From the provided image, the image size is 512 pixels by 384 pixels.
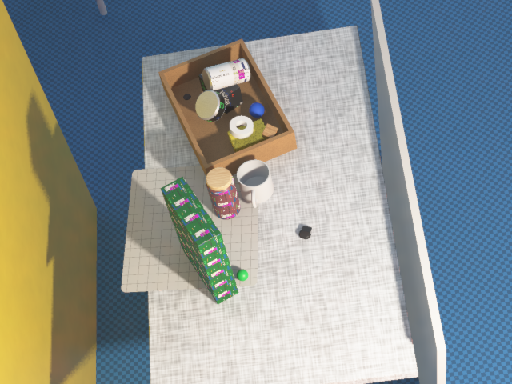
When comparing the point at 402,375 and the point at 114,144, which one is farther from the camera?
the point at 114,144

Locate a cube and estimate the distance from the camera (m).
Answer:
(270, 131), 3.039 m

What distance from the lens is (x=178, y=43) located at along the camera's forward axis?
4397 millimetres

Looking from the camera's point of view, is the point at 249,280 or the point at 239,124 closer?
the point at 249,280

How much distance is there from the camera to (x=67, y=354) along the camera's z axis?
3308mm

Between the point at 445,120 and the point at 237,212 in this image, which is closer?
the point at 237,212

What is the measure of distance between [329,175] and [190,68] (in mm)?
537

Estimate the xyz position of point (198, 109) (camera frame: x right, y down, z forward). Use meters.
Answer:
(-0.161, -0.230, 3.122)

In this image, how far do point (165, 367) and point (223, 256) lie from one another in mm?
321

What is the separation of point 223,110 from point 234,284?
541 mm

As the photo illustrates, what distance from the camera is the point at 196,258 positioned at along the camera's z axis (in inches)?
108.60

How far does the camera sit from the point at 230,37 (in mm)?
4380

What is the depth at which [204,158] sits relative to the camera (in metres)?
3.016

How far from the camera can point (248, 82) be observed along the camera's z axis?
323.7 cm

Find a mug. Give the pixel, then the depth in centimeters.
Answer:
[255,182], 303.7 centimeters

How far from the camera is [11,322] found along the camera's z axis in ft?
9.193

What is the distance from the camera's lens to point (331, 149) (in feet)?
10.073

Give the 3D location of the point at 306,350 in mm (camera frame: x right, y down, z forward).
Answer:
(124, 385, 2742)

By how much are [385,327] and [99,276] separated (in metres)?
1.387
